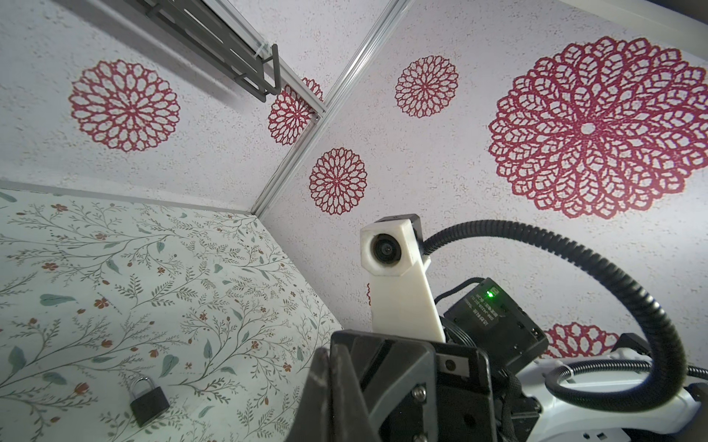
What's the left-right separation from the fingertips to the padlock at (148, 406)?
0.219 m left.
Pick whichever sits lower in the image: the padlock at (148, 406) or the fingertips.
The padlock at (148, 406).
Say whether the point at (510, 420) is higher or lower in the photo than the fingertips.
Lower.
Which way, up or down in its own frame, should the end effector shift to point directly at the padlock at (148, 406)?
Down.
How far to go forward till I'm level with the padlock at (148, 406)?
~0.112 m.
